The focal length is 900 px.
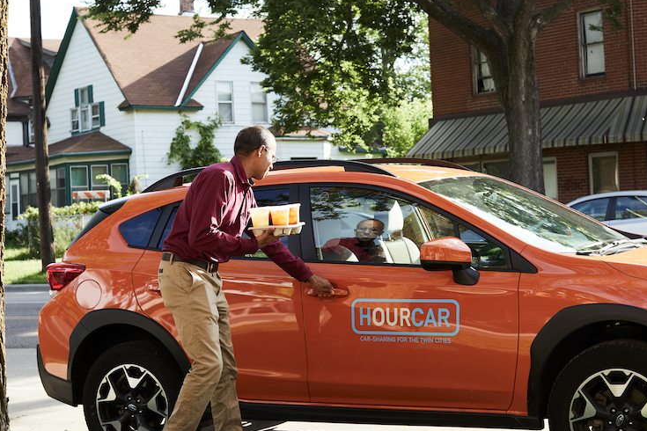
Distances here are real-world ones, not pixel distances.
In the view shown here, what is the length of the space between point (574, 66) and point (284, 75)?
729 cm

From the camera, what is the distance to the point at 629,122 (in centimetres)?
2055

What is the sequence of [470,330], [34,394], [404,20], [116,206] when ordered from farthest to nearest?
[404,20], [34,394], [116,206], [470,330]

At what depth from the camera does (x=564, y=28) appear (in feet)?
74.7

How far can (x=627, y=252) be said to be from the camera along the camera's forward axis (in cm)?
522

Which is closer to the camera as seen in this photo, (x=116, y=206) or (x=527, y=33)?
(x=116, y=206)

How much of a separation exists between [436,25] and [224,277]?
68.1 ft

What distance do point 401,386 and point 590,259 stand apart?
1.31m

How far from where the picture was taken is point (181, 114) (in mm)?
36638

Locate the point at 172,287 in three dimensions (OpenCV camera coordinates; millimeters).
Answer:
(-861, 411, 5243)

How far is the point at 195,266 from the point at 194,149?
3149cm

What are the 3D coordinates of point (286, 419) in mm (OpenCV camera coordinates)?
(-228, 1264, 5631)

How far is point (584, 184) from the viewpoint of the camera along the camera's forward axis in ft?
72.5

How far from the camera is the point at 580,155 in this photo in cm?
2211

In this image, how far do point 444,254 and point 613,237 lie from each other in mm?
1433

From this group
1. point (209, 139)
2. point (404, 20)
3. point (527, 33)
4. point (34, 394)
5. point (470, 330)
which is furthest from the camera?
point (209, 139)

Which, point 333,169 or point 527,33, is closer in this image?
point 333,169

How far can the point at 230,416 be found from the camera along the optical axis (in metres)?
5.40

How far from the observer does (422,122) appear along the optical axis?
4904cm

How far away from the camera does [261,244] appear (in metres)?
5.15

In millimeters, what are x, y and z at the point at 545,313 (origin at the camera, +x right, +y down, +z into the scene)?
(1225, 543, 4941)

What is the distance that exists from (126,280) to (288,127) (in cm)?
1870

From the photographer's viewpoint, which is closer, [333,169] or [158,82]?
[333,169]
